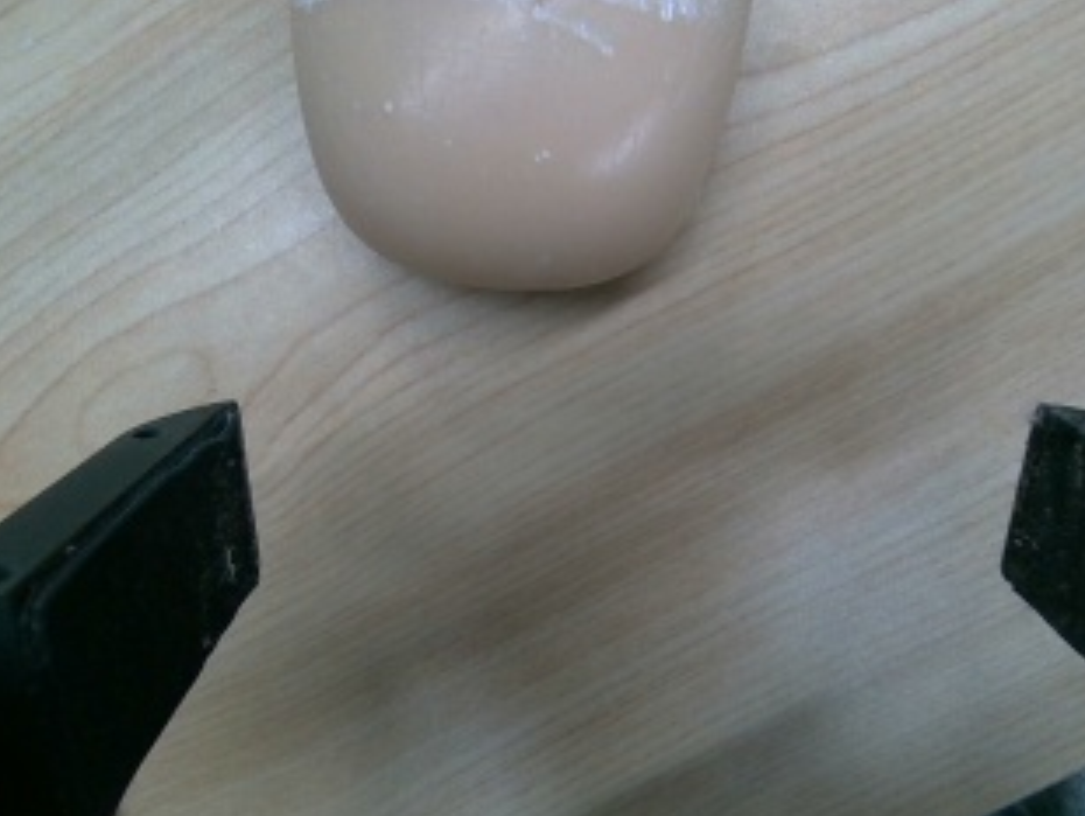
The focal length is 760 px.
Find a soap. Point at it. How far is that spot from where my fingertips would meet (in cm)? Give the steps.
Where the fingertips would meet: at (617, 430), depth ≈ 11.2 cm
Soap: at (523, 127), depth ≈ 8.8 cm
Ahead = object depth − fingertip depth = 8.8 − 11.2 = -2.4 cm
Right of the fingertips ≈ -1.3 cm
Down from the fingertips ≈ -3.6 cm
Distance = √(ahead² + right² + down²) = √((-2.4)² + (-1.3)² + (-3.6)²) = 4.5 cm
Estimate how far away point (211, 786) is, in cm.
13.1
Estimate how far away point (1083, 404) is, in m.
0.12
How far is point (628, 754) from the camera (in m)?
0.13
